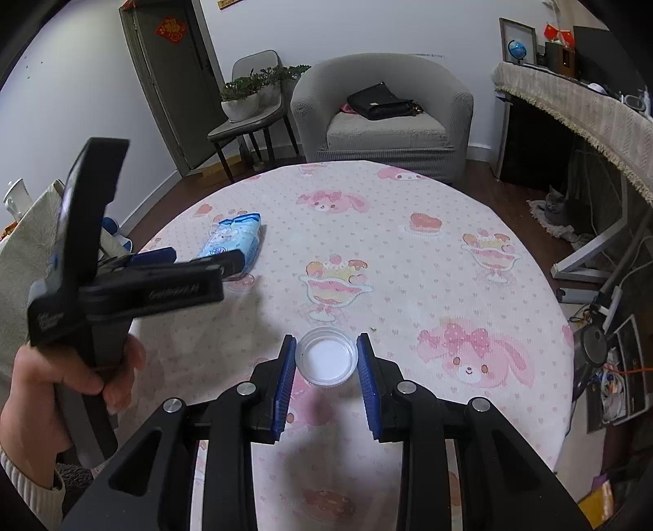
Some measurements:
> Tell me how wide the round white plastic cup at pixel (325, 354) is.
3 centimetres
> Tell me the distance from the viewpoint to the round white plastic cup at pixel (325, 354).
13 centimetres
